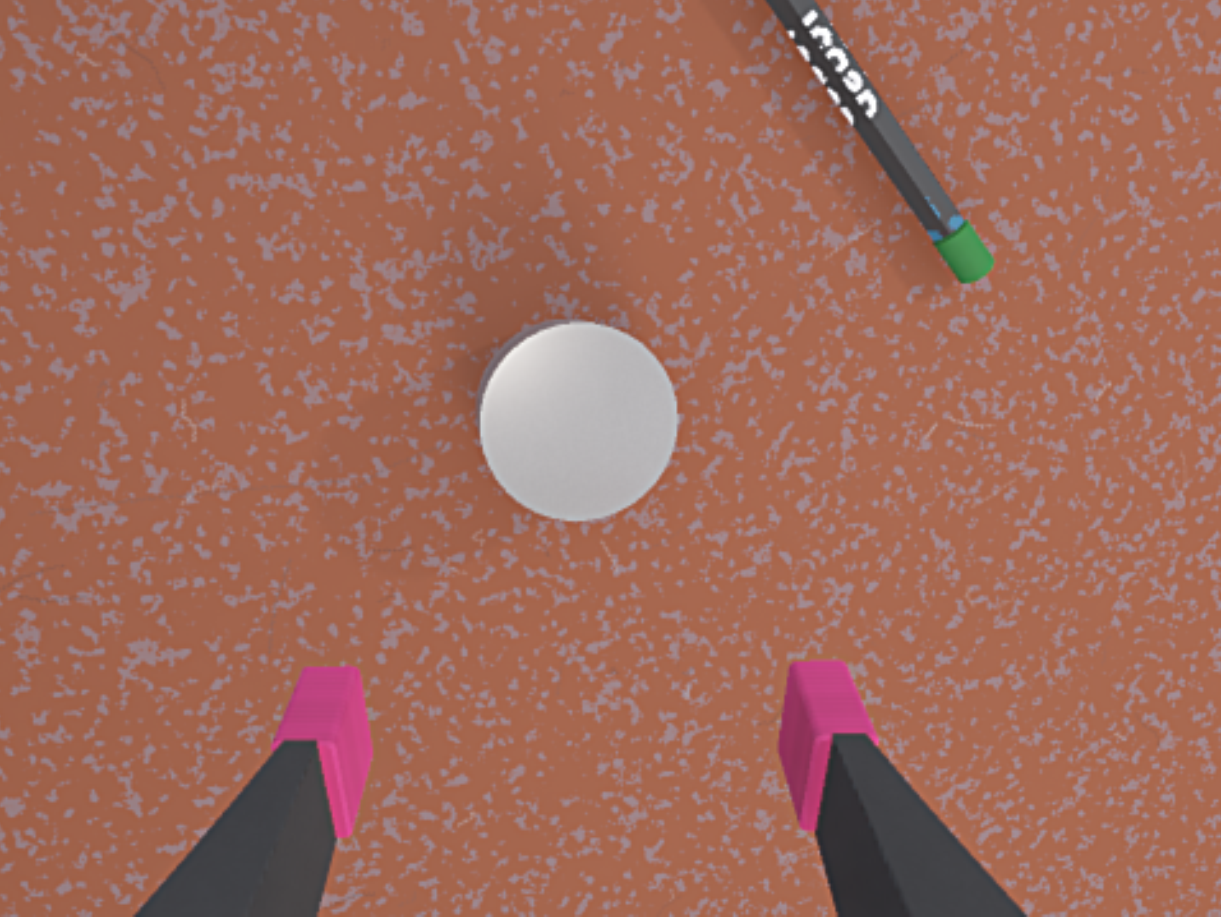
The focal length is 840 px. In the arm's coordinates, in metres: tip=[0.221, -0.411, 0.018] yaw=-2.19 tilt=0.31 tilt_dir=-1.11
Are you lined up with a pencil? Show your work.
Pencil: at (885, 136)
Going straight down, the gripper lands at: (523, 544)
Offset right in the picture ≈ 0.084 m
Offset up in the picture ≈ 0.096 m
Picture right, in the arm's axes = (cos(yaw), sin(yaw)) = (cos(-2.19), sin(-2.19)) = (-0.580, -0.814)
Picture up, in the arm's axes = (-sin(yaw), cos(yaw)) = (0.814, -0.580)
Move = offset right * picture right + offset up * picture up = 0.084 * (-0.580, -0.814) + 0.096 * (0.814, -0.580) = (0.029, -0.124) m
New position = tip + move = (0.221, -0.411) + (0.029, -0.124) = (0.250, -0.535) m
Length of the move = sqrt(0.029^2 + (-0.124)^2) = 0.127 m
Lined up (within 0.02 m)? 0.127 >= 0.02, so no
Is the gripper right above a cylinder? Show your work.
Cylinder: at (576, 420)
Going straight down, the gripper lands at: (523, 544)
Offset right in the picture ≈ 0.009 m
Offset up in the picture ≈ 0.035 m
Picture right, in the arm's axes = (cos(yaw), sin(yaw)) = (cos(-2.19), sin(-2.19)) = (-0.580, -0.814)
Picture up, in the arm's axes = (-sin(yaw), cos(yaw)) = (0.814, -0.580)
Move = offset right * picture right + offset up * picture up = 0.009 * (-0.580, -0.814) + 0.035 * (0.814, -0.580) = (0.023, -0.028) m
New position = tip + move = (0.221, -0.411) + (0.023, -0.028) = (0.244, -0.439) m
Length of the move = sqrt(0.023^2 + (-0.028)^2) = 0.036 m
Lined up (within 0.02 m)? 0.036 >= 0.02, so no
